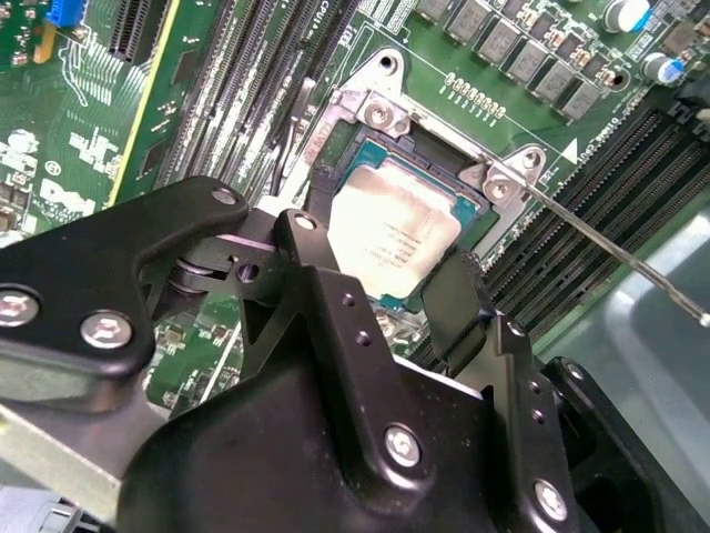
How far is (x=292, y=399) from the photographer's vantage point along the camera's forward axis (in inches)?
2.70

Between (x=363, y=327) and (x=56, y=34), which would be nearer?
(x=363, y=327)

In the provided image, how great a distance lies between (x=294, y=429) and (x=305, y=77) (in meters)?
0.106

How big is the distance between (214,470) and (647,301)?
164mm

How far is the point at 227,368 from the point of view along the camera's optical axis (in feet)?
0.662

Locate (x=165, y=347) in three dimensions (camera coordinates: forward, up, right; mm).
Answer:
(196, -37, -84)

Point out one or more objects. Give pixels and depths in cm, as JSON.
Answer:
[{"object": "cpu", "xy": [394, 228], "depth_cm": 15.1}, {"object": "thin metal lever", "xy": [610, 250], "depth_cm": 10.6}]

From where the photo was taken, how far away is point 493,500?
0.070 metres

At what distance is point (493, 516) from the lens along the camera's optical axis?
6.8 cm

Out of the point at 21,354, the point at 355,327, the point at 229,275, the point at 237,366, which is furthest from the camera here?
the point at 237,366

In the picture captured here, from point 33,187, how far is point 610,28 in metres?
0.194

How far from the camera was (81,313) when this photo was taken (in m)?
0.062

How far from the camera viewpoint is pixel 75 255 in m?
0.069

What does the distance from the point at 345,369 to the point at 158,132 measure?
0.312 feet

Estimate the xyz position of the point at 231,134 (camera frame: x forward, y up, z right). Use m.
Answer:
(0.141, 0.042, -0.039)

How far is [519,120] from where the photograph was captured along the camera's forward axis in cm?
13.8

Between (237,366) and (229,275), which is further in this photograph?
(237,366)

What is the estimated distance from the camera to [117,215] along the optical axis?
0.081 meters
